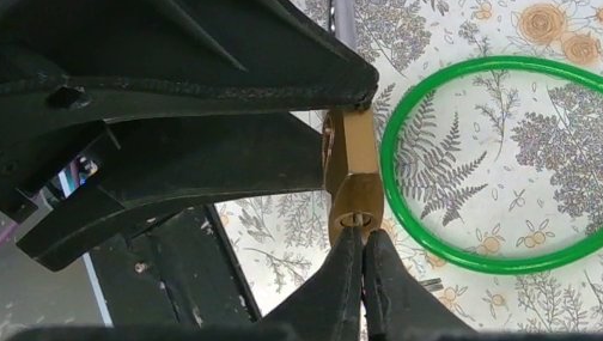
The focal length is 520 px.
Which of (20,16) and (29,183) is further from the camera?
(29,183)

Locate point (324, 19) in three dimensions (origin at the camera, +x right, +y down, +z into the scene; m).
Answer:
(0.024, -0.146, 0.504)

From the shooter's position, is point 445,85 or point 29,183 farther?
point 445,85

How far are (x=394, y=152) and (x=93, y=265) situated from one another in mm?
302

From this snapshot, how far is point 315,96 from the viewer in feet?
0.479

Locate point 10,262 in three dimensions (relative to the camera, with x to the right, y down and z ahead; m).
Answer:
(-0.286, 0.091, 0.549)

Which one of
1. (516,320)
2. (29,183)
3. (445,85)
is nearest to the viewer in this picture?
(29,183)

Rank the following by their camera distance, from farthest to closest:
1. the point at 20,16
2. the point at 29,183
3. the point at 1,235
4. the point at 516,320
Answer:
1. the point at 1,235
2. the point at 516,320
3. the point at 29,183
4. the point at 20,16

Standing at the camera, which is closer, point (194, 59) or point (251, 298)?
point (194, 59)

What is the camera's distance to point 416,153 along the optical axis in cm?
43.7

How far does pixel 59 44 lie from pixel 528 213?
1.157 feet

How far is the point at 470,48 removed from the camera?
445mm

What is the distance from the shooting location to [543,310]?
370 mm

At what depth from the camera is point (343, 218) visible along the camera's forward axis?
15.2cm

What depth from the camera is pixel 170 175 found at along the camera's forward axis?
0.664 feet

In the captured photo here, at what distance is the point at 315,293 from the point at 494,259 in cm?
32.7

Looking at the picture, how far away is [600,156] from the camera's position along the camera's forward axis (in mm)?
384

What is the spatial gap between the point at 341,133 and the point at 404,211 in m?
0.283

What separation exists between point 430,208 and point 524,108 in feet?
0.382

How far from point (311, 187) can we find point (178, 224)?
320 millimetres

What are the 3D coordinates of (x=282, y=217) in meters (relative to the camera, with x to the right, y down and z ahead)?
(-0.015, 0.041, 0.464)

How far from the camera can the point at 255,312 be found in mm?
450

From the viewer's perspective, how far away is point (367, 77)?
14.8cm
